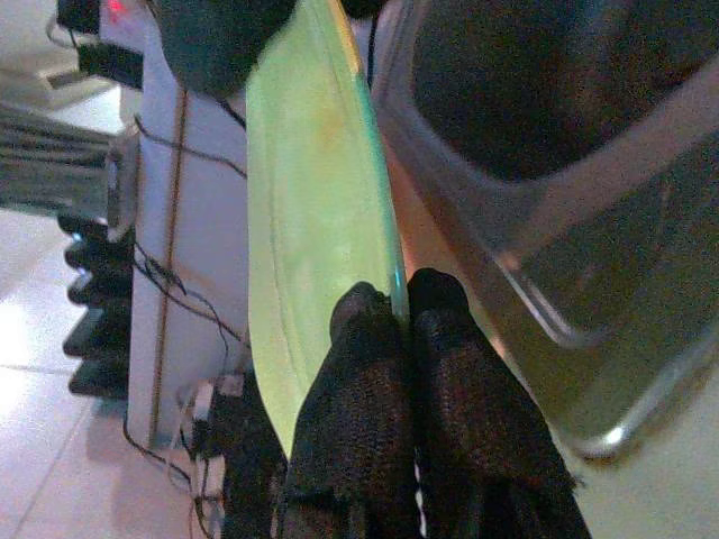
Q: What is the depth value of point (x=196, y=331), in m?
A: Point (x=196, y=331) sits 0.64 meters from the camera.
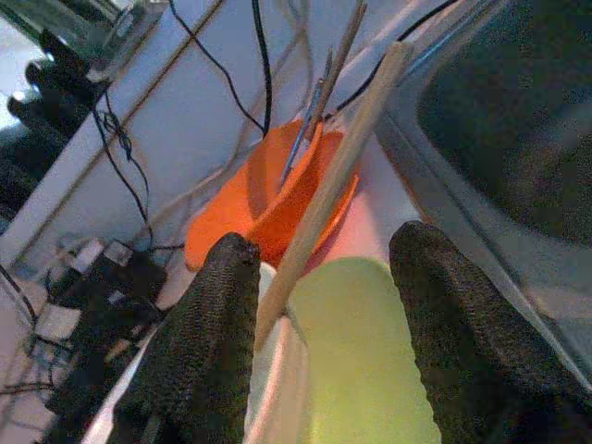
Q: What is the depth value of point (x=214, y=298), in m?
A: Point (x=214, y=298) sits 0.07 meters from the camera.
